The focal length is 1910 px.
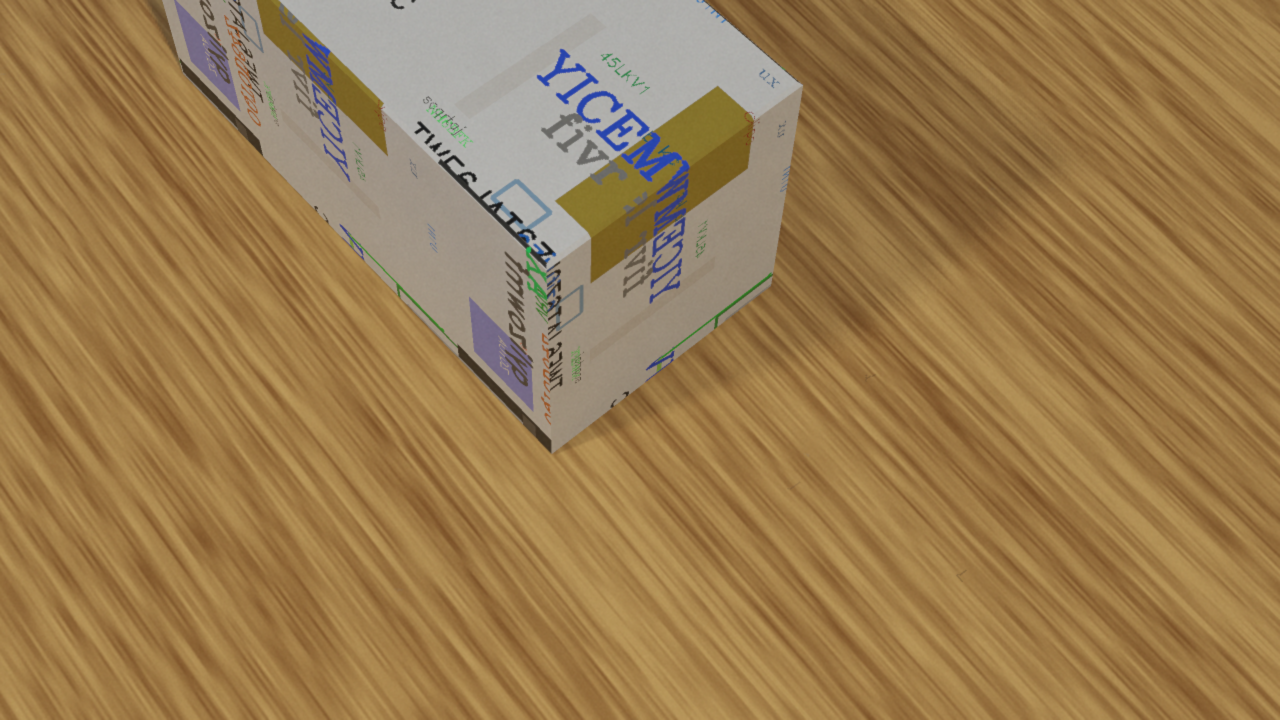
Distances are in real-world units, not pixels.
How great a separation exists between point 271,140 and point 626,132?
0.337 ft

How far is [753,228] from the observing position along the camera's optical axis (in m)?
0.380

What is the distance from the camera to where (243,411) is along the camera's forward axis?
391mm

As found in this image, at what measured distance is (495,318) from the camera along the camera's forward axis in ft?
1.193

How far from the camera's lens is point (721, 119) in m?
0.344

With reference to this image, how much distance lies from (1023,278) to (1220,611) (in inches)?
3.27

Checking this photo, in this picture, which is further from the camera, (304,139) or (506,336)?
(304,139)

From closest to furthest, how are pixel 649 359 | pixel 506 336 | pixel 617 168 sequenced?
pixel 617 168, pixel 506 336, pixel 649 359

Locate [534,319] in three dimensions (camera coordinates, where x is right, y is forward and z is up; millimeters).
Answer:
(-19, 347, 7)

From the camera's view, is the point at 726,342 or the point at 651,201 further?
the point at 726,342

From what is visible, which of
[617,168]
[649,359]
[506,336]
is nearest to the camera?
[617,168]

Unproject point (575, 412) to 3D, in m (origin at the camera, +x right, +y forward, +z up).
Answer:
(-0.013, 0.380, -0.010)

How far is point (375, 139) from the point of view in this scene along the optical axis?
1.169 feet

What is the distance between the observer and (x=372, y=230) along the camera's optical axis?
1.285ft

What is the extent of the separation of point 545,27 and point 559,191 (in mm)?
37

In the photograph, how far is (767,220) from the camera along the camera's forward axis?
38.2 centimetres

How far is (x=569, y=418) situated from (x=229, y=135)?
109mm

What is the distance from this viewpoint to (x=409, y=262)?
0.385 metres

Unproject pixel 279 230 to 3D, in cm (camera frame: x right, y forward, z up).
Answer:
(-7.8, 41.3, 2.8)

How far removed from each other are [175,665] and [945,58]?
8.63 inches

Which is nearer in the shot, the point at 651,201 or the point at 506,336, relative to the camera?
the point at 651,201

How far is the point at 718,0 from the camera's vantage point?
0.449 metres

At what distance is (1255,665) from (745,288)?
126mm
